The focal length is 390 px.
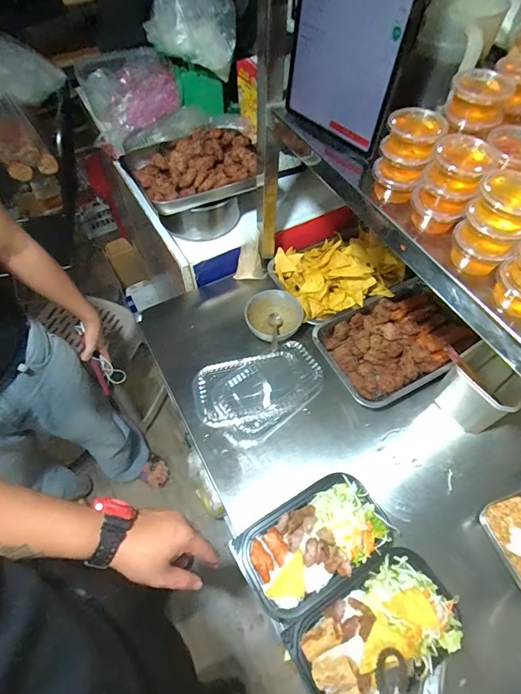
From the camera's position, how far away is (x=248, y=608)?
1.267 metres

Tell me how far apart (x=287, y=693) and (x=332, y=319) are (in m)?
1.114

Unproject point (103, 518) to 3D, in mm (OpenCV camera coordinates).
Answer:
(-180, 196, 448)

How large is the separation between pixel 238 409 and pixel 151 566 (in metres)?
0.301

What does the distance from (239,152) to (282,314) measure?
329mm

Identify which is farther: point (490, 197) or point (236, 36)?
point (236, 36)

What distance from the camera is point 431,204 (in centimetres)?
42.7

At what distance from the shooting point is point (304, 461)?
69.2cm

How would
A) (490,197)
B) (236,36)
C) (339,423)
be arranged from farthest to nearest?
(236,36) > (339,423) > (490,197)

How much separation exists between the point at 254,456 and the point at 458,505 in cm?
36.2

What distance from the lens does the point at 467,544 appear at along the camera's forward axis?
2.077ft

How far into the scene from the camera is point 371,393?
0.724 metres

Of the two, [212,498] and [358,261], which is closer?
[358,261]

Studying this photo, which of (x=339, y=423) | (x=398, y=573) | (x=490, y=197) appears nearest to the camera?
(x=490, y=197)

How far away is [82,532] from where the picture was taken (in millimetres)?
432

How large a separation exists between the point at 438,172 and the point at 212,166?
0.501 m

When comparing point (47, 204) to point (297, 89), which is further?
point (47, 204)

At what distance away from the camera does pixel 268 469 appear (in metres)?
0.677

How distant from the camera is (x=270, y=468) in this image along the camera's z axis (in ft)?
2.222

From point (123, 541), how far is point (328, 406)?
1.390 feet

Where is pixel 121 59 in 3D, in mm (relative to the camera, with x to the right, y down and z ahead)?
(-358, -744, 1010)

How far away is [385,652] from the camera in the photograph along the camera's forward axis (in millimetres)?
455

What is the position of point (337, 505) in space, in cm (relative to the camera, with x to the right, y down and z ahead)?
(11.8, 24.1, 59.5)
